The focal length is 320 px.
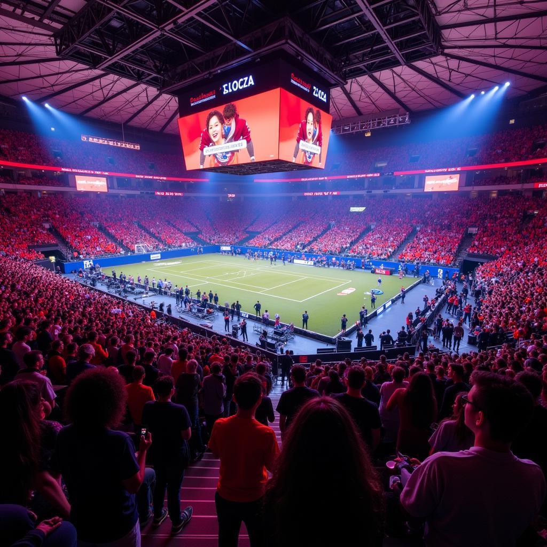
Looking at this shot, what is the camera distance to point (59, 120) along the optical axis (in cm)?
4553

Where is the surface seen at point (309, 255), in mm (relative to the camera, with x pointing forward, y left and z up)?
(46438, -5206, 2584)

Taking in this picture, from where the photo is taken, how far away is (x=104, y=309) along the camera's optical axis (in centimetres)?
1695

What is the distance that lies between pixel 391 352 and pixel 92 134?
54.5 m

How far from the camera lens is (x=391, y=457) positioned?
4578 mm

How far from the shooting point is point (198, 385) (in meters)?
5.74

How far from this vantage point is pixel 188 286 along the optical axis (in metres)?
31.9

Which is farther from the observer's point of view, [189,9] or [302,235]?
[302,235]

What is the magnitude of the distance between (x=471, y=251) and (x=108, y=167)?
54153 millimetres

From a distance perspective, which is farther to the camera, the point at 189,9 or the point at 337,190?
the point at 337,190

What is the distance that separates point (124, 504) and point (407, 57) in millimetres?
25160

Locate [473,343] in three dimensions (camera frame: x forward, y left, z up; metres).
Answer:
(18.06, -11.21, -3.95)

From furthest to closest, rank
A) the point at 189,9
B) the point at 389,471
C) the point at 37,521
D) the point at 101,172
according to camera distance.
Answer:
the point at 101,172 → the point at 189,9 → the point at 389,471 → the point at 37,521

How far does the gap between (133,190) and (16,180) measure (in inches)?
726

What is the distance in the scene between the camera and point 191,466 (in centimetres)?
563

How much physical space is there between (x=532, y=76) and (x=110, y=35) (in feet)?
114

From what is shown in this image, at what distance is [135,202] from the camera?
58312 mm

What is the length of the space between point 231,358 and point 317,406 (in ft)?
23.2

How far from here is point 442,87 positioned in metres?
33.0

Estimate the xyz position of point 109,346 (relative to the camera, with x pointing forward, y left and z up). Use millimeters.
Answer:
(9031, 4613, -2048)

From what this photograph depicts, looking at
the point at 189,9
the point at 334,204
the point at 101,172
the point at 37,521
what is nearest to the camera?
the point at 37,521

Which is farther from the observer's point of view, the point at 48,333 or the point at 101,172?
the point at 101,172

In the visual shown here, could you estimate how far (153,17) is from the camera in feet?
57.2
